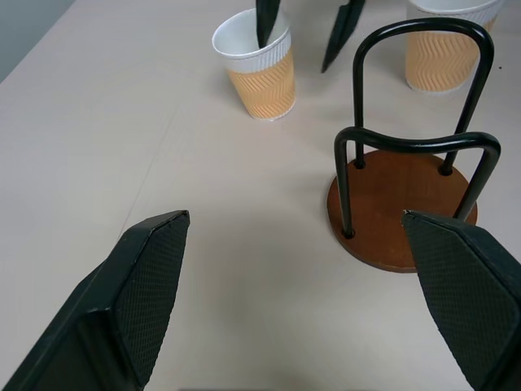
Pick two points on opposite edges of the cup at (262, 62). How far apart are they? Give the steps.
Real size ≈ 6.0 cm
Edge pixels: (231, 79), (291, 48)
Size in pixels = sqrt((291 - 231)^2 + (79 - 48)^2) = 68 px
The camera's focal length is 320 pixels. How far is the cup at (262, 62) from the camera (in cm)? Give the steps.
Distance from the camera = focal length * real size / size in pixels = 320 * 6.0 / 68 = 28.2 cm
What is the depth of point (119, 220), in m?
0.312
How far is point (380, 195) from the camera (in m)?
0.248
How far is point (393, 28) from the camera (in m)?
0.169
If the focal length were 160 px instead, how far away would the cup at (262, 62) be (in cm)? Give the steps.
Distance from the camera = focal length * real size / size in pixels = 160 * 6.0 / 68 = 14.1 cm
